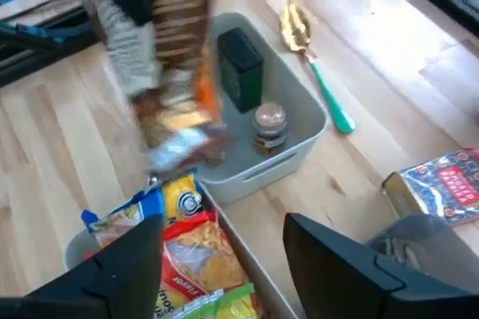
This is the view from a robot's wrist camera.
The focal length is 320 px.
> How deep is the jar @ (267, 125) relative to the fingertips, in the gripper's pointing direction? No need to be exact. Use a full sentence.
The forward offset of the jar @ (267, 125) from the gripper's fingertips along the approach axis is 23 cm.
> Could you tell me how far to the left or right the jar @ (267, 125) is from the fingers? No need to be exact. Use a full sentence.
The horizontal offset in the image from the tool tip to the jar @ (267, 125) is 6 cm right.
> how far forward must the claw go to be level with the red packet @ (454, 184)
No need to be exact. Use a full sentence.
Ignoring sideways offset, the red packet @ (454, 184) is ahead of the fingertips along the tool axis by 18 cm.
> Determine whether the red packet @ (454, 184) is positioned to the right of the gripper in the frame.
Yes
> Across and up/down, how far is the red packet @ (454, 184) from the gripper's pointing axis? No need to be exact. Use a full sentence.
The in-plane displacement from the gripper axis to the red packet @ (454, 184) amounts to 23 cm right and 6 cm down.
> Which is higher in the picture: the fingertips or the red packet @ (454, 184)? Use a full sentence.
In the picture, the red packet @ (454, 184) appears higher than the fingertips.
